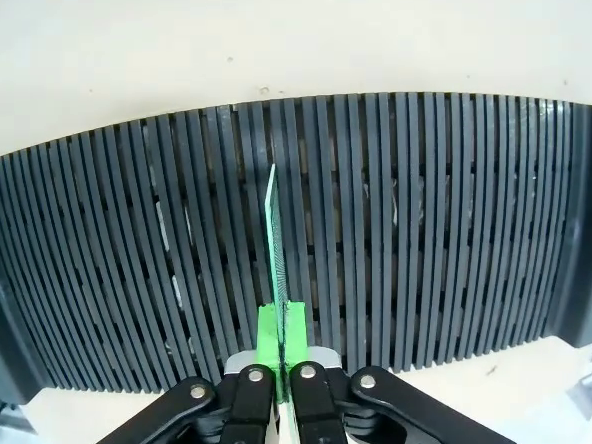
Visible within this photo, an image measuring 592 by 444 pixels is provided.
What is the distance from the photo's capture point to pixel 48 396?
24.8 centimetres

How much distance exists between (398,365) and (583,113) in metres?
0.214

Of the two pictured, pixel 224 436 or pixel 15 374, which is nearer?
pixel 224 436

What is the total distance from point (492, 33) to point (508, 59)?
2.0 cm

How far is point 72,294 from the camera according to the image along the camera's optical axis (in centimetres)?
19.9

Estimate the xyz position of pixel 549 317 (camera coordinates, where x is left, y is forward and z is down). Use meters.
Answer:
(-0.196, 0.224, 0.072)

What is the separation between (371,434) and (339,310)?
0.118 meters

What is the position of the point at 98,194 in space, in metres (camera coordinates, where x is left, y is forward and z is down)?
(0.111, 0.182, -0.016)

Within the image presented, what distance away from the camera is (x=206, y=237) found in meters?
0.196

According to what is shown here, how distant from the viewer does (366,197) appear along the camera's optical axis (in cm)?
19.5

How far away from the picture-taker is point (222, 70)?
187 millimetres

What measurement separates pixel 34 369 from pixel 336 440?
0.841ft

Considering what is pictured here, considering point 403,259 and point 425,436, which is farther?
point 403,259

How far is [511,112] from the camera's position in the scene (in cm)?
17.9

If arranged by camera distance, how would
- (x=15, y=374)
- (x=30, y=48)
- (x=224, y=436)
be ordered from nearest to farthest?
(x=224, y=436)
(x=30, y=48)
(x=15, y=374)

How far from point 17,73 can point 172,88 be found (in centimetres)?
11.9

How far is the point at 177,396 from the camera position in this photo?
0.091 meters

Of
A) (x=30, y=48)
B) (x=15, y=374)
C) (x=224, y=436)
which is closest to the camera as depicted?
(x=224, y=436)

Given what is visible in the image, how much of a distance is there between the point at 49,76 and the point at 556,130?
323 mm

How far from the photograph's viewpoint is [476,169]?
189 mm

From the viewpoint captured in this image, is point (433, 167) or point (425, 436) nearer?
point (425, 436)

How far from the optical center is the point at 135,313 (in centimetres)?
20.8

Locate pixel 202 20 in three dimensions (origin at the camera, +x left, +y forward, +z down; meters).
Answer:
(0.053, 0.177, -0.113)
